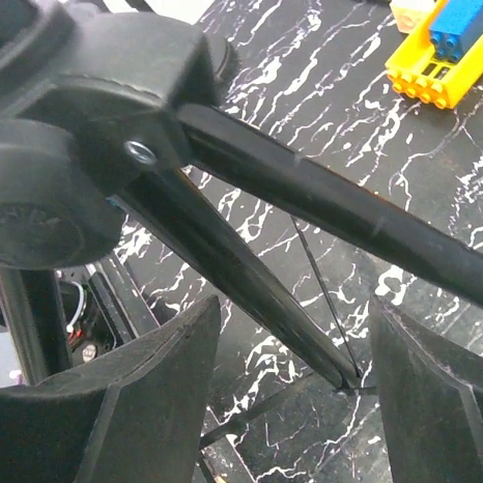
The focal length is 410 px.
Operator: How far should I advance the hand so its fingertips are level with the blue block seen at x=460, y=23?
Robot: Roughly 279 millimetres.
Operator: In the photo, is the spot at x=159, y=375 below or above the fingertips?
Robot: Below.
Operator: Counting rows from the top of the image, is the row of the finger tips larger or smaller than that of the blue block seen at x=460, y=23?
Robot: Larger.
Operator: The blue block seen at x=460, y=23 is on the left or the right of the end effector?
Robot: Right.
